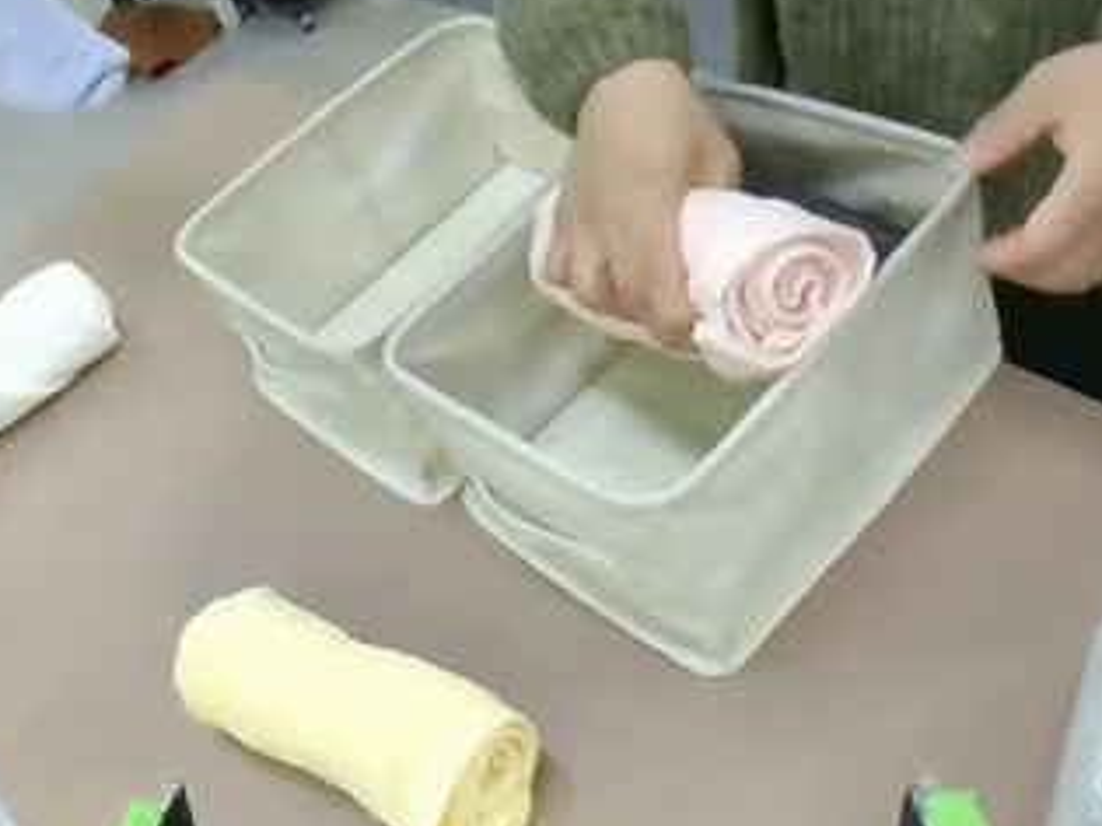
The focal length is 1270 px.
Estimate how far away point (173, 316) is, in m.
1.000
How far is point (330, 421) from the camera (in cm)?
82.3
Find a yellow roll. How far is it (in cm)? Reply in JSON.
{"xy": [432, 754], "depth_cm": 57.7}
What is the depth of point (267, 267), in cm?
88.1
